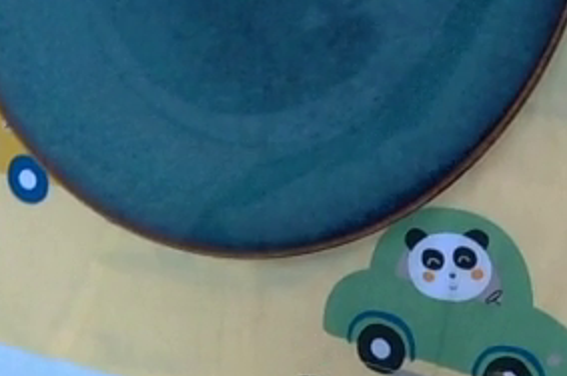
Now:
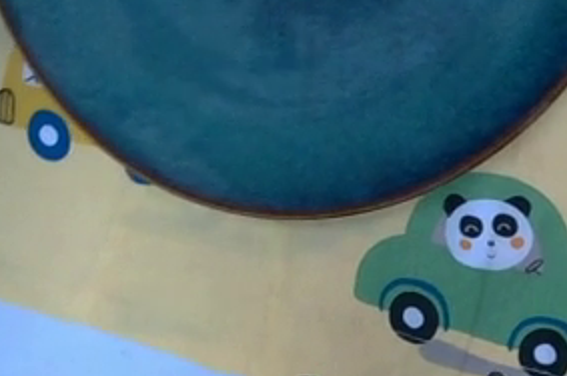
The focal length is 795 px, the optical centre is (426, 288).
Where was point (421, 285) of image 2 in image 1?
[387, 317]
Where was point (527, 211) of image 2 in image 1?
[485, 243]
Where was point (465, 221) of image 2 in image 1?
[427, 254]
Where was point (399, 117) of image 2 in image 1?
[355, 158]
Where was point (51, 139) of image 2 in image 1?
[30, 182]
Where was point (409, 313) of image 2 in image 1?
[376, 344]
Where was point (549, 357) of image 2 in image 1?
out of view
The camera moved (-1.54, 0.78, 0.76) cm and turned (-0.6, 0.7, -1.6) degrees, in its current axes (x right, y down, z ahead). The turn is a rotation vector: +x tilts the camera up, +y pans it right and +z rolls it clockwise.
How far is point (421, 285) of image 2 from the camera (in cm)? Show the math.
Match in image 1: (387, 317)
Lens distortion: small
With the camera's turn undone = (387, 317) rotated by (0.6, -0.7, 1.6) degrees = (377, 307)
Shift in x = 377 - 421 = -44 px
Pixels from centre = 377 - 426 = -49 px
Depth = (focal length · move right - pixels from centre · move ahead) / shift = (795 · (-1.54) - (-49) · 0.76) / (-44) = (-1224.3 - (-37.24)) / (-44) = -1187.06 / (-44) = 27.0 cm
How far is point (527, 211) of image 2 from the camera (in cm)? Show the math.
Match in image 1: (485, 243)
Lens distortion: small
With the camera's turn undone = (485, 243) rotated by (0.6, -0.7, 1.6) degrees = (477, 236)
Shift in x = 477 - 527 = -50 px
Pixels from centre = 477 - 426 = 51 px
Depth = (focal length · move right - pixels from centre · move ahead) / shift = (795 · (-1.54) - 51 · 0.76) / (-50) = (-1224.3 - 38.76) / (-50) = -1263.06 / (-50) = 25.3 cm
